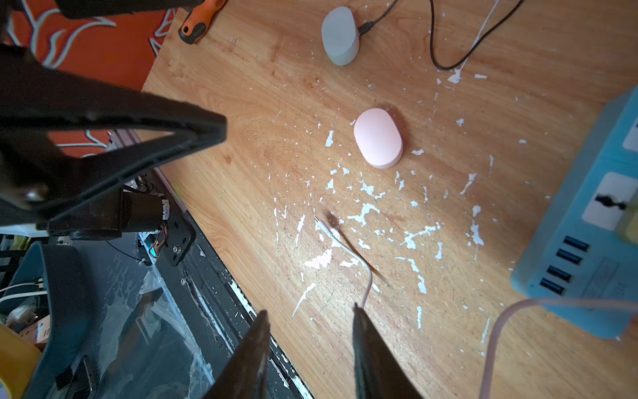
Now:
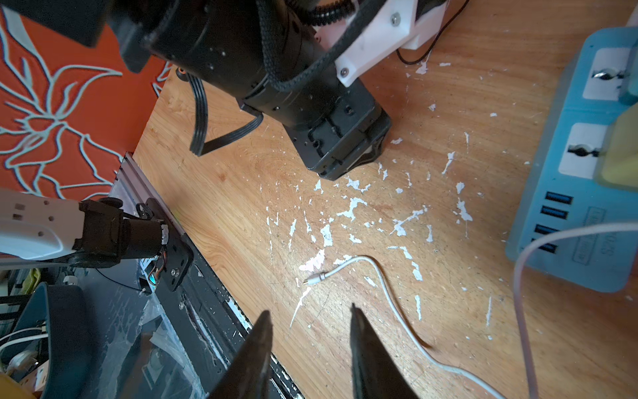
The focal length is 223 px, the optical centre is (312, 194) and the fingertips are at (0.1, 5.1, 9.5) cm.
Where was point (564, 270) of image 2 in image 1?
[565, 309]
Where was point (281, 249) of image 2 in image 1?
[287, 243]
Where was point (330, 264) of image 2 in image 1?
[336, 265]
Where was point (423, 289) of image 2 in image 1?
[426, 302]
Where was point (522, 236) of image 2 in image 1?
[533, 275]
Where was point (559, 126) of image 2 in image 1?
[591, 171]
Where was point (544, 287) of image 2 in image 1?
[541, 317]
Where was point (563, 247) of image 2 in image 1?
[570, 290]
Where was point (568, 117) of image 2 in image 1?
[602, 164]
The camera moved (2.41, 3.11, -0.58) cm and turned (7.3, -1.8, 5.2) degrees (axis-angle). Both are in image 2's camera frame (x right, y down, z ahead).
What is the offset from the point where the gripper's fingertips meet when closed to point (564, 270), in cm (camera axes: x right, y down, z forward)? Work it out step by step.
Same point in image 1: (565, 309)
Lens distortion: small
With the camera's turn undone = (565, 309) rotated by (-7.3, 1.8, -5.2) degrees = (614, 326)
Disparity in y = 326 − 270 = 56 px
Pixels from centre = 326 − 194 = 132 px
Depth = (focal length × move down − pixels from centre × move ahead) / disparity = (223 × 3.11 − 132 × (-0.58)) / 56 = (693.53 − (-76.56)) / 56 = 770.09 / 56 = 13.8 cm
Right of the camera ≈ 15.6 cm
Down from the camera ≈ 4.4 cm
From the fingertips = (right, down, depth) − fingertips = (15.6, 4.4, 13.8) − (0.1, 5.1, 9.5) = (15.5, -0.7, 4.3) cm
Is that point where the fingertips would close? no
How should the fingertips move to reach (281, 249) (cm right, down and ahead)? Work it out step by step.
Same point in image 1: (287, 243)
Lens distortion: small
With the camera's turn undone = (287, 243) rotated by (-7.3, 1.8, -5.2) degrees = (299, 275)
Disparity in y = 275 − 249 = 26 px
Pixels from centre = 275 − 194 = 81 px
Depth = (focal length × move down − pixels from centre × move ahead) / disparity = (223 × 3.11 − 81 × (-0.58)) / 26 = (693.53 − (-46.98)) / 26 = 740.51 / 26 = 28.5 cm
Right of the camera ≈ -3.9 cm
Down from the camera ≈ 6.6 cm
From the fingertips = (right, down, depth) − fingertips = (-3.9, 6.6, 28.5) − (0.1, 5.1, 9.5) = (-4.0, 1.5, 19.0) cm
Is that point where the fingertips would close? no
